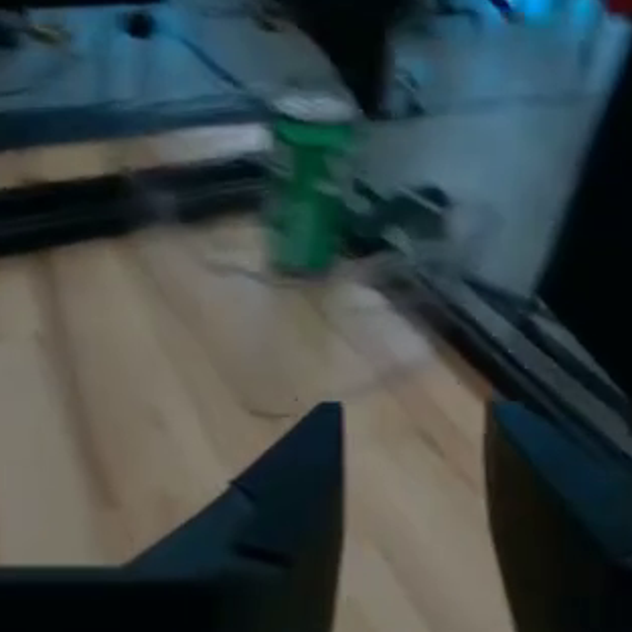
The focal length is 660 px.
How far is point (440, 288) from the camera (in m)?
0.489
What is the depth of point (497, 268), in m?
2.132
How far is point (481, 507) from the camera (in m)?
0.350
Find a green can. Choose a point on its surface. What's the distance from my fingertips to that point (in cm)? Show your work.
Where the fingertips would meet: pixel (402, 424), depth ≈ 10.9 cm
Green can: pixel (314, 122), depth ≈ 43.7 cm
Ahead = object depth - fingertip depth = 43.7 - 10.9 = 32.8 cm
Right of the fingertips ≈ -2.6 cm
Down from the fingertips ≈ -14.5 cm
Distance = √(ahead² + right² + down²) = √(32.8² + (-2.6)² + (-14.5)²) = 36.0 cm
